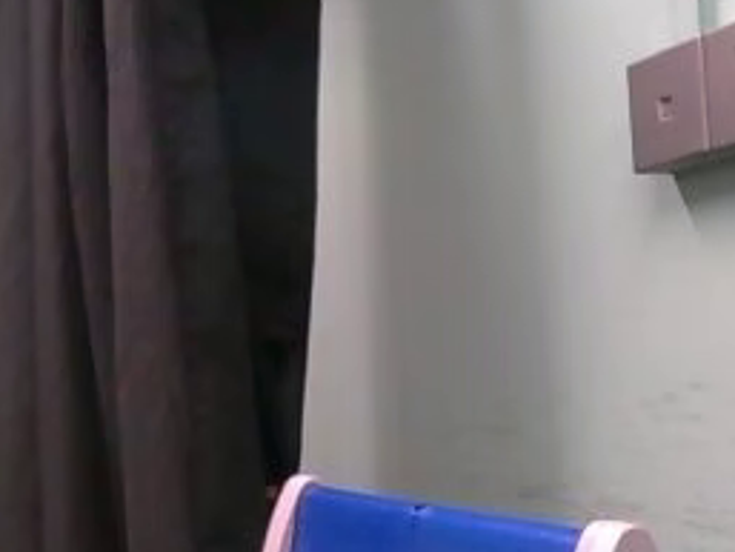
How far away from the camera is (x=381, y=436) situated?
1402 millimetres

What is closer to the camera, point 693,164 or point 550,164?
point 693,164

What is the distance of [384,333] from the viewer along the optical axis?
1.393 m

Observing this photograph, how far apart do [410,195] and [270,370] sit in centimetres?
26.0

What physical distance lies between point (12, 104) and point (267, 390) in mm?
401

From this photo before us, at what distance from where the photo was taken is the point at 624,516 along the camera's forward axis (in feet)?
3.194

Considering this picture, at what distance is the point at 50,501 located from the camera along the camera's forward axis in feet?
3.688

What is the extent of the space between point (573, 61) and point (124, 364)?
490mm

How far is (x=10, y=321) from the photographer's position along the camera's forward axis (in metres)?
1.212

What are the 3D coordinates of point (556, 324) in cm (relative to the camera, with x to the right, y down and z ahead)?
(18.0, 4.7, 107.4)

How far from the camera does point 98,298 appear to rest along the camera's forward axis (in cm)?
110.9

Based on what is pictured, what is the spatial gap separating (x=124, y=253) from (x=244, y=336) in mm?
133

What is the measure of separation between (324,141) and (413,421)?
0.422 m

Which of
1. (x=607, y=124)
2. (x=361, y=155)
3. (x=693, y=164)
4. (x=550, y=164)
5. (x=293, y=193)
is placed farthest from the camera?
(x=361, y=155)

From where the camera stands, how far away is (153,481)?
1000 millimetres

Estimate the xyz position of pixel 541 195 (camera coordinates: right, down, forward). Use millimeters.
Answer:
(168, -75, 1097)

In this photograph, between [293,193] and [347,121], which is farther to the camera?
[347,121]

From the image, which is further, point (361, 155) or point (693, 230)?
point (361, 155)

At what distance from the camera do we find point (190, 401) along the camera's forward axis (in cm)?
101.9

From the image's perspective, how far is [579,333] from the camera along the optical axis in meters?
1.041

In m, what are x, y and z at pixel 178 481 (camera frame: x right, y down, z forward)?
(-0.168, 0.184, 0.998)

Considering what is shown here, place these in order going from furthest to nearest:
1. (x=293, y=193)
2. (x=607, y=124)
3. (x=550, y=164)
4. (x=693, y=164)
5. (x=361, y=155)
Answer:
(x=361, y=155) > (x=293, y=193) > (x=550, y=164) > (x=607, y=124) > (x=693, y=164)

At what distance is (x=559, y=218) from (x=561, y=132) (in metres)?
0.078
